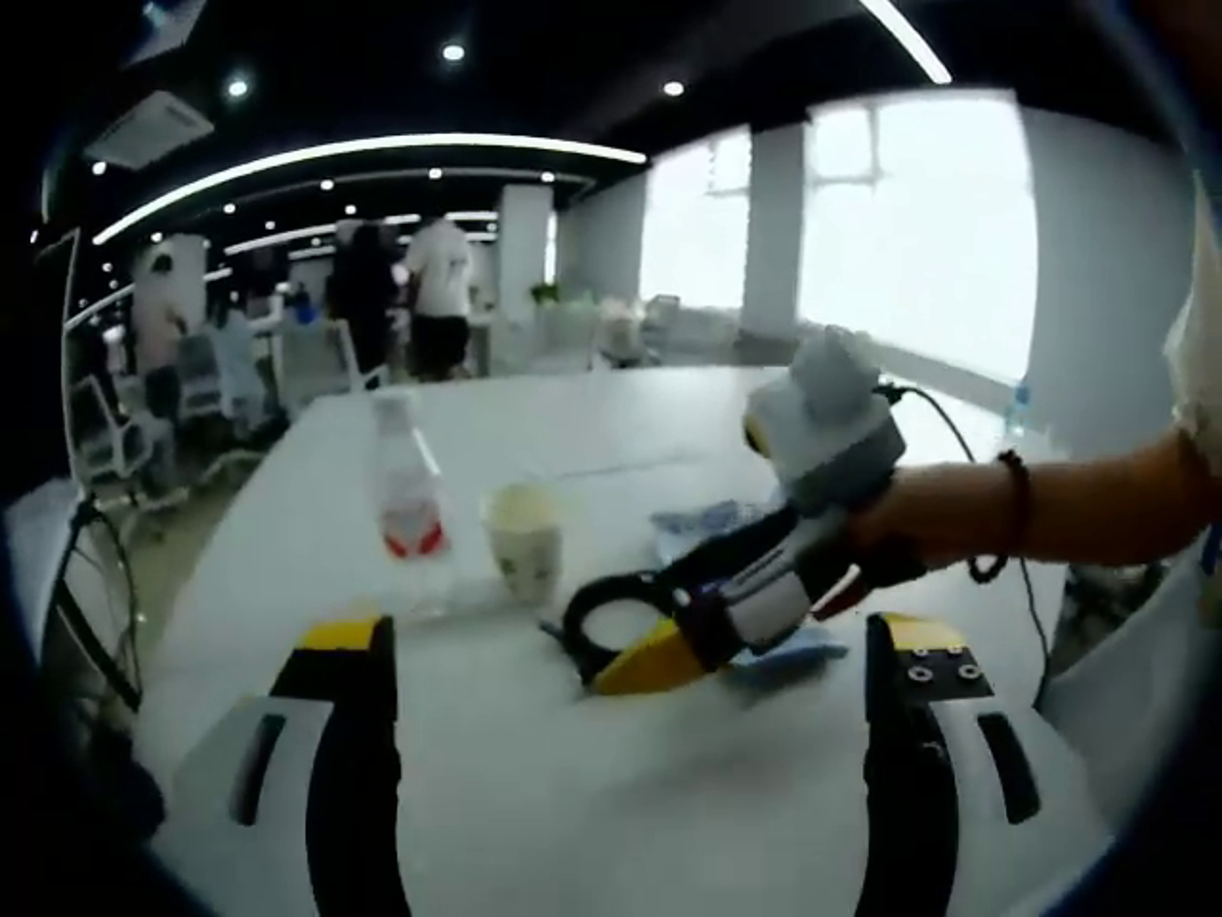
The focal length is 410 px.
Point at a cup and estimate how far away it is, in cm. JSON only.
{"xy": [526, 539], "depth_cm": 27.1}
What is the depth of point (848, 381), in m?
0.158
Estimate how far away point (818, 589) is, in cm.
15.4
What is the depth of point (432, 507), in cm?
24.7
